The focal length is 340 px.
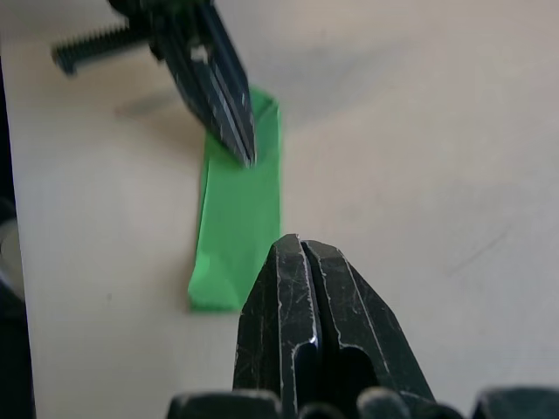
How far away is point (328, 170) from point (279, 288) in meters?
0.094

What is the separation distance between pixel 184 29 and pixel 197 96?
29 millimetres

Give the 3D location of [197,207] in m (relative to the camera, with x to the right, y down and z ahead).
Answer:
(-0.036, 0.000, 0.152)

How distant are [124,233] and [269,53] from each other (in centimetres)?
12.6

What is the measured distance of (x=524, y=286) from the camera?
0.123 metres

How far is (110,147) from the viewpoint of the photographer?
16.8cm

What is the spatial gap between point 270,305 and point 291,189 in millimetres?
90

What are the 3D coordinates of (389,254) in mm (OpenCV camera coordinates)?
(43, 18, 133)

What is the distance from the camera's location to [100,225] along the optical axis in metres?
0.147

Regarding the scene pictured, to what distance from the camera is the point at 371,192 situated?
0.146 m

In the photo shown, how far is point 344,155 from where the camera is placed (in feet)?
0.514

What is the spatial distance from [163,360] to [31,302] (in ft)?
0.201

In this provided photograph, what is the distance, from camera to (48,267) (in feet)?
0.457

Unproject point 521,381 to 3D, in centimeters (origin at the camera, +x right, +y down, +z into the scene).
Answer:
(7.8, 5.6, 10.8)

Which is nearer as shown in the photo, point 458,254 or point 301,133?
point 458,254

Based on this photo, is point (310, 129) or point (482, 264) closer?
point (482, 264)

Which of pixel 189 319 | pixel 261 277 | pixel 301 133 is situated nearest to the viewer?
pixel 261 277

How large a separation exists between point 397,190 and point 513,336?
0.217 ft

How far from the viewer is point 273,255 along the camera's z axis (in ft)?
0.261

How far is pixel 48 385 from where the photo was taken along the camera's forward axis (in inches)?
4.61

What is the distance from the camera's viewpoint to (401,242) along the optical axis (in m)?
0.135

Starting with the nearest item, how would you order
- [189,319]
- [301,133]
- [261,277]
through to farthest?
[261,277], [189,319], [301,133]

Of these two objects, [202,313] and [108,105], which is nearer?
[202,313]
